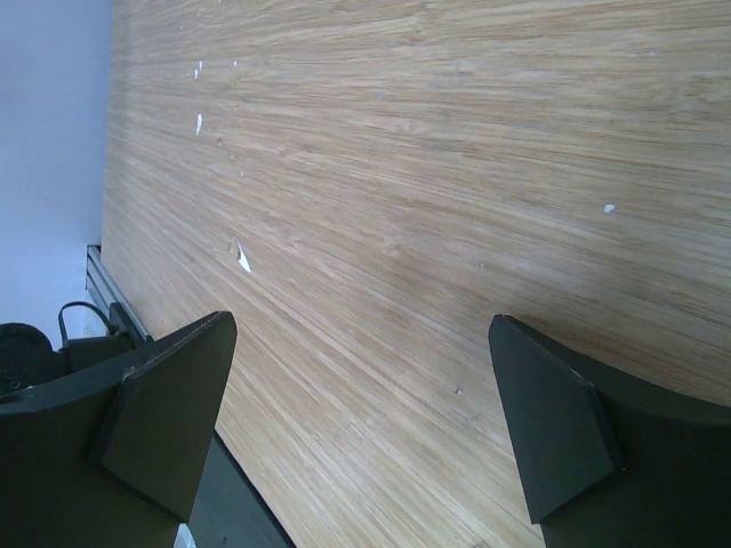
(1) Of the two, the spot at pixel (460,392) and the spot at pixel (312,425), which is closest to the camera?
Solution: The spot at pixel (460,392)
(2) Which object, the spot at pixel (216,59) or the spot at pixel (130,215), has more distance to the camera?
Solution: The spot at pixel (130,215)
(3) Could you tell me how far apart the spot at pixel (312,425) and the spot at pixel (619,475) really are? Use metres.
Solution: About 0.187m
